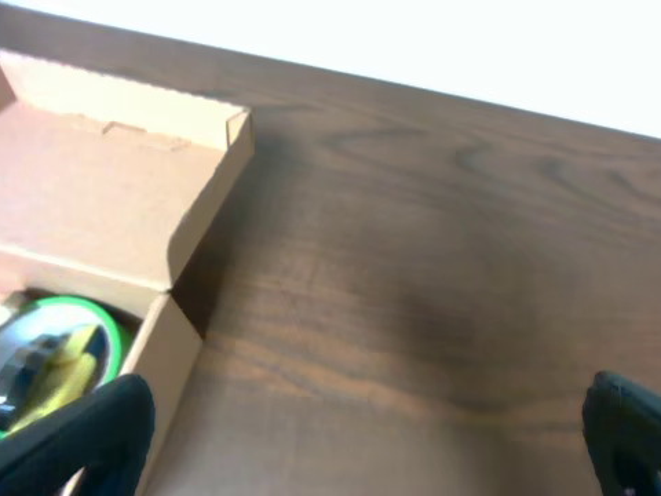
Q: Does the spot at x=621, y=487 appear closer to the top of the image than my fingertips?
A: no
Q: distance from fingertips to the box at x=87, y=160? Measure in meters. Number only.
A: 0.309
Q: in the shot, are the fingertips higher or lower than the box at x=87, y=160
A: lower
